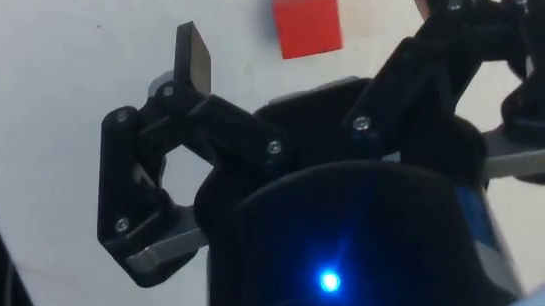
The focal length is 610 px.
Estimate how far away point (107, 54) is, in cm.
55.5
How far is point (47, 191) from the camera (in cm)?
64.2
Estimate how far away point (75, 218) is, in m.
0.659
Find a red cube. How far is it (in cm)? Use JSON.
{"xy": [306, 5], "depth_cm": 46.7}
